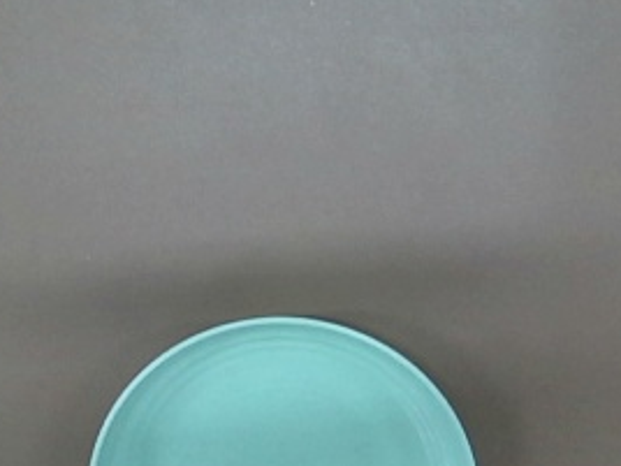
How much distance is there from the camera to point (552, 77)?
44.5 cm

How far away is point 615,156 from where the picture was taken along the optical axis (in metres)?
0.45

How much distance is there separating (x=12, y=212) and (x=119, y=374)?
9.8 cm

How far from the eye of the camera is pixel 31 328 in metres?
0.46

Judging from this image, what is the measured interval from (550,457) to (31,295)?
283 millimetres

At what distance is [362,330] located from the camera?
45.8 cm

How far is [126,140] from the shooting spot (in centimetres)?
44.9

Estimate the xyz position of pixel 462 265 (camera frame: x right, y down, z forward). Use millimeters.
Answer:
(76, 17, 455)

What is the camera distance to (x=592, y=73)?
445mm

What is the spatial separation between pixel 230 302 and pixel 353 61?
5.25 inches

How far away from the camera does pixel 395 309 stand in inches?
18.00

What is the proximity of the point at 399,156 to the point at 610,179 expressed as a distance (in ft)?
0.34

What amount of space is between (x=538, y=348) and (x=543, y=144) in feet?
0.34

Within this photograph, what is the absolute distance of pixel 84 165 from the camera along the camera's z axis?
0.45 m

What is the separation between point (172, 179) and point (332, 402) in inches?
5.45

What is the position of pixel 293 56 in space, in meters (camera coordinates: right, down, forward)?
(-0.009, -0.084, 0.445)

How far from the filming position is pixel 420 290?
1.496 feet

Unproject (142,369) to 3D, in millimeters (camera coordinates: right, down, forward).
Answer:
(-87, 71, 461)
